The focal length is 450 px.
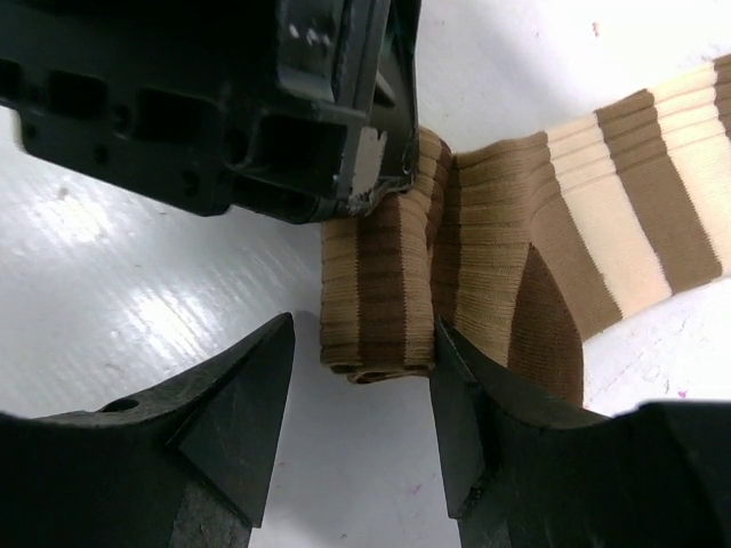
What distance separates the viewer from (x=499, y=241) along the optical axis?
149mm

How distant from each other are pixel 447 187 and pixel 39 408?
0.510 ft

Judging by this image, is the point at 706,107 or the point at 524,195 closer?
the point at 524,195

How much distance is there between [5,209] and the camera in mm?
149

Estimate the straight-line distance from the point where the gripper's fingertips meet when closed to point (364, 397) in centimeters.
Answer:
2.7

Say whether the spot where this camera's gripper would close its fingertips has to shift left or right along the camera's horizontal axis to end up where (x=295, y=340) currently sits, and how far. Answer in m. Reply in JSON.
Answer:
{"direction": "left", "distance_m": 0.022}

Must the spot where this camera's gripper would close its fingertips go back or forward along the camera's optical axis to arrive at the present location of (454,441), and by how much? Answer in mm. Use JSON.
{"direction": "back", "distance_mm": 52}

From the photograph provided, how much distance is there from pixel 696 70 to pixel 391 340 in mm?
166

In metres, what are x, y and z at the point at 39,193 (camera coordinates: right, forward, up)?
(-0.114, 0.151, 0.027)

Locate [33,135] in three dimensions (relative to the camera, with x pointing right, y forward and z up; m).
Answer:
(-0.058, 0.075, 0.023)

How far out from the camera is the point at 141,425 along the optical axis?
6.0cm

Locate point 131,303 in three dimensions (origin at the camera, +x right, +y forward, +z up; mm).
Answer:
(-83, 152, -11)

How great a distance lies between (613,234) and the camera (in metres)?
0.170

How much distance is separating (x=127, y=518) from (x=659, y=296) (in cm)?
18.1

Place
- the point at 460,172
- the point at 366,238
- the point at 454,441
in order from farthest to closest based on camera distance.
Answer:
the point at 460,172, the point at 366,238, the point at 454,441

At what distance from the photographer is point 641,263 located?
0.170 m

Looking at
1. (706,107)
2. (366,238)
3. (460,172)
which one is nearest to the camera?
(366,238)

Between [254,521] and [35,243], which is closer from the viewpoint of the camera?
[254,521]

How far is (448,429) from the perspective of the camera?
0.104 metres

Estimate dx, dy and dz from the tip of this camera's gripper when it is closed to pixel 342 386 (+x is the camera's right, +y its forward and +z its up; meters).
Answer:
(-0.006, 0.008, -0.022)

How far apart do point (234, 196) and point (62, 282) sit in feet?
0.382

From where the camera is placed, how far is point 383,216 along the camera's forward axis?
13.5 cm

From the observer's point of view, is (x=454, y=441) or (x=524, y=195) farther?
(x=524, y=195)

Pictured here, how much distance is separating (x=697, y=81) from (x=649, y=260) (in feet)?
0.249

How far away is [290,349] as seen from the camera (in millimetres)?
142

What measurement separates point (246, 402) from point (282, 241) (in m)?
0.073

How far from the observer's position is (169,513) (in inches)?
2.59
